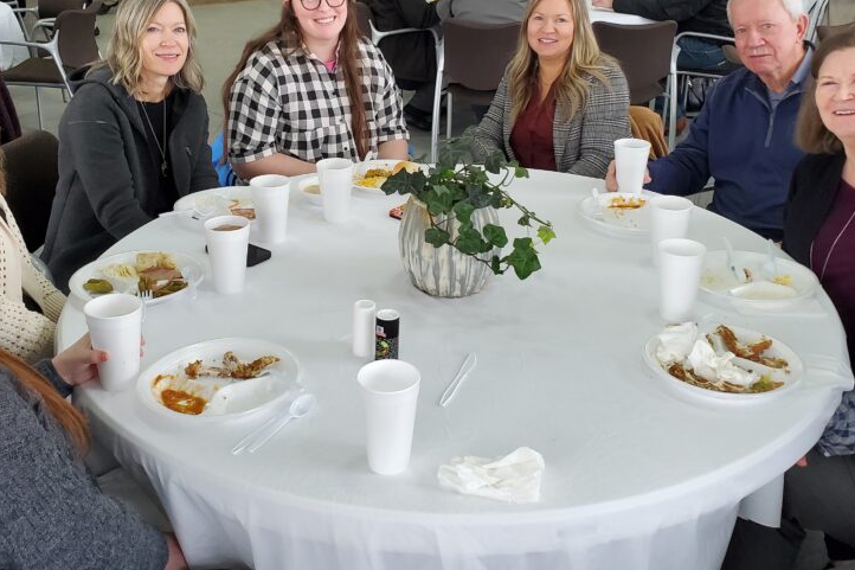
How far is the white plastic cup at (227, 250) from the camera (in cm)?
161.4
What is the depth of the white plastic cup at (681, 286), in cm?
150.7
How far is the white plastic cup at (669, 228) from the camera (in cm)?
174.1
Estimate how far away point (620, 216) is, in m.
1.952
